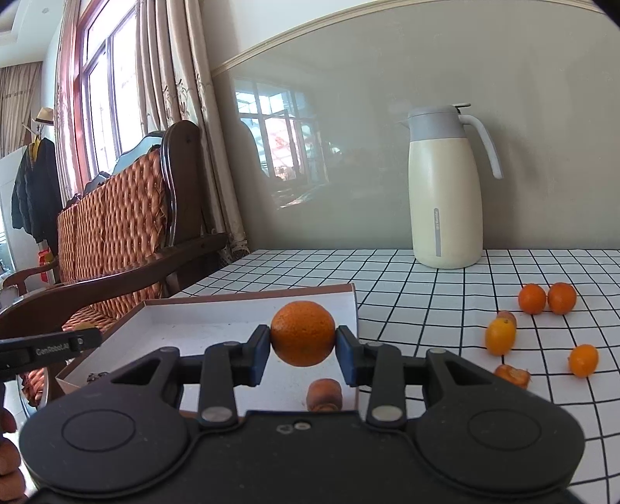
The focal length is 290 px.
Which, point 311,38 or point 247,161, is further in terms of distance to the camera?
point 247,161

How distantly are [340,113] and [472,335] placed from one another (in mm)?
534

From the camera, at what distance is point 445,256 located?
443 mm

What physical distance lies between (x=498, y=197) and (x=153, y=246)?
2.735ft

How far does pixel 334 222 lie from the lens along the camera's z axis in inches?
27.29

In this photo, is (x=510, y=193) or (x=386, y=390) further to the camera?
(x=510, y=193)

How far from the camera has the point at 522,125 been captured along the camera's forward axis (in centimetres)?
40.2

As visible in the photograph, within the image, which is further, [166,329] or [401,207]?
[401,207]

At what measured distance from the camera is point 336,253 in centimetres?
64.0

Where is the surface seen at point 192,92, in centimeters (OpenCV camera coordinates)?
(-32.7, -50.1, 69.1)

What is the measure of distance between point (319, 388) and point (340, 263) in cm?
38.0

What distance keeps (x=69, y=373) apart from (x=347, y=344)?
1.141ft

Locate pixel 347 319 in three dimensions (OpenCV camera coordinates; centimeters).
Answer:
(5.3, 6.9, 35.8)

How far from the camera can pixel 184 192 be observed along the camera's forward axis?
713mm

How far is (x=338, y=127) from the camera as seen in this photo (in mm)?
607

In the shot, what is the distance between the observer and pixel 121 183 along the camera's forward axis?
0.821 metres

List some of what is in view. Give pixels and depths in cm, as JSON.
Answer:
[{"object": "orange", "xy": [302, 333], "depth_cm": 12.7}]

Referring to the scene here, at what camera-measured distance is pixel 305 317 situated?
5.17 inches
